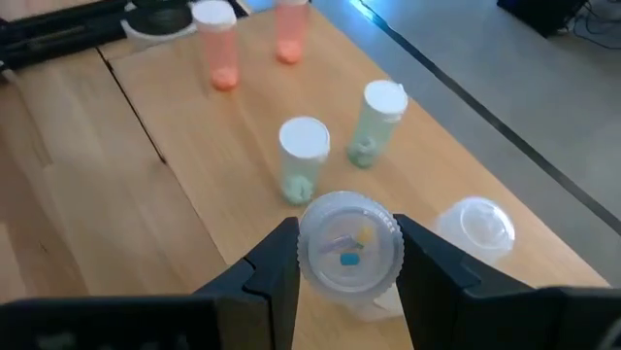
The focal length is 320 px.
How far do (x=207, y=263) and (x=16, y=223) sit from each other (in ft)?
0.656

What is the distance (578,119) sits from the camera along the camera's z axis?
1766 mm

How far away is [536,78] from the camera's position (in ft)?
6.271

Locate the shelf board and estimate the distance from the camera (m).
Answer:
(408, 175), 0.230 m

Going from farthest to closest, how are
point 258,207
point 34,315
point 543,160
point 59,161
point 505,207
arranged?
point 543,160 > point 59,161 > point 505,207 > point 258,207 > point 34,315

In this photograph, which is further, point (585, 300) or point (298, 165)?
point (298, 165)

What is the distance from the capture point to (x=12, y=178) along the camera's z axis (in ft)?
1.122

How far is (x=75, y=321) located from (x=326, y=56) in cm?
28.3

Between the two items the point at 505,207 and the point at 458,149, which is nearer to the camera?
the point at 505,207

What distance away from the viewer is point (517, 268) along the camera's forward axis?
202mm

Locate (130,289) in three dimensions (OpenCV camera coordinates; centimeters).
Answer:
(-18.1, 11.0, 30.2)

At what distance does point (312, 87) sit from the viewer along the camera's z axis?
266 mm

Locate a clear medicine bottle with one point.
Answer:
(350,242)

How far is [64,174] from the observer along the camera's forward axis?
35.2 cm

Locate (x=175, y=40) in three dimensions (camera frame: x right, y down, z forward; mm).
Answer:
(-125, -119, 274)

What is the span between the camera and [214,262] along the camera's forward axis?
1.062 feet

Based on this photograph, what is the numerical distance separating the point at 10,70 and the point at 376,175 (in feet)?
1.605

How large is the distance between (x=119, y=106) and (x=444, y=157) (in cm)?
40.0

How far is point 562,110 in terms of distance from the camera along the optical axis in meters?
1.789
